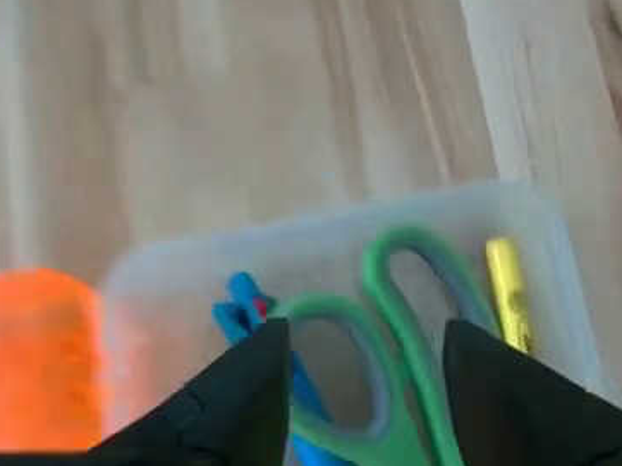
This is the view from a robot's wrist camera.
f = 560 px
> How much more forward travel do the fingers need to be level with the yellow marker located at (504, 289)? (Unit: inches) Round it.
3 in more.
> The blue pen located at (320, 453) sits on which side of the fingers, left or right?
From what I can see, left.
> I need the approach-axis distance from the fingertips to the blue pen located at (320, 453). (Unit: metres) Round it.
0.04 m from the fingertips.
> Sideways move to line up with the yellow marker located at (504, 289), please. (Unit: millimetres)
Just about 48 mm to the right.
